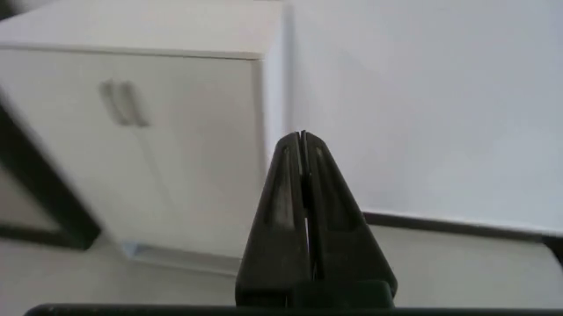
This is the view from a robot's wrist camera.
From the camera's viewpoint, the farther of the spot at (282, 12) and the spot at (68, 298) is the spot at (68, 298).
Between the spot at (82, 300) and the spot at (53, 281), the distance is 164 mm.
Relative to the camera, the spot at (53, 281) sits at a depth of 956 mm.
